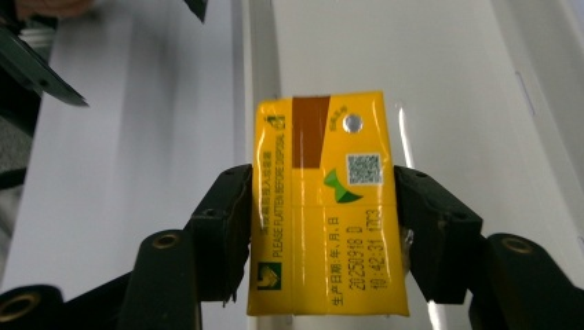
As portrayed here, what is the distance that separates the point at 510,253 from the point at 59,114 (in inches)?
11.05

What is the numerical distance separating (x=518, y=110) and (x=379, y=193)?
187mm

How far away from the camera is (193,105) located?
8.75 inches

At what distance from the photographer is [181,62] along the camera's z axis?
9.28 inches

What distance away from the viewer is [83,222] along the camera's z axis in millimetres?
196

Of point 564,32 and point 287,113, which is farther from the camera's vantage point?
point 564,32

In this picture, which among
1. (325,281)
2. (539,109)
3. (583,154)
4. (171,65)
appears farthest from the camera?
(171,65)

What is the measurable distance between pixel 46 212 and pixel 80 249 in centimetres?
3.9

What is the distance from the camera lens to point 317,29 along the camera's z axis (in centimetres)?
23.7

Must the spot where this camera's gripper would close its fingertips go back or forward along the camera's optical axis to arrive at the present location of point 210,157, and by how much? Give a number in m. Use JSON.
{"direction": "forward", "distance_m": 0.095}

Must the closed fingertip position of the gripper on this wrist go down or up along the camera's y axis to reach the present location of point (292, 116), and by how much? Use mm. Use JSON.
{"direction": "up", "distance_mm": 22}

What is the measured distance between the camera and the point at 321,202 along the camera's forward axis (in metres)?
0.076

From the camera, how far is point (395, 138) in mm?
201

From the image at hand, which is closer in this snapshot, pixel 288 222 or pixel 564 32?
pixel 288 222

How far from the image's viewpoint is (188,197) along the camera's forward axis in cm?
19.8

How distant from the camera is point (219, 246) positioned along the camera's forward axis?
0.225 feet

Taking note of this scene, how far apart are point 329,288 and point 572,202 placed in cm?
19.1

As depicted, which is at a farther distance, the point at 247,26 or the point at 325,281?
the point at 247,26

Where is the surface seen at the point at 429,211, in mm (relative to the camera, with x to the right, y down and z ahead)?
(33, 11, 72)

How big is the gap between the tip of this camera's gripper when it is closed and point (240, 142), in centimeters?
11.0

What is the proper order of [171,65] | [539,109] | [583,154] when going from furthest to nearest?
[171,65] > [539,109] > [583,154]

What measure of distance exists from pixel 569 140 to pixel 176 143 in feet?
0.829

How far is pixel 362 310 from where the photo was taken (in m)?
0.067

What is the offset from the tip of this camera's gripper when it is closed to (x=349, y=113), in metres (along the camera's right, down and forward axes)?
(0.007, -0.023, -0.030)

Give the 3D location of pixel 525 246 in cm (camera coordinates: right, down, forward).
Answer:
(5.0, 1.7, 6.4)

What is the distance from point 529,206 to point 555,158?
0.037m

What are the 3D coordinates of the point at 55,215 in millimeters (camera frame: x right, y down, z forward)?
(-158, 33, 199)
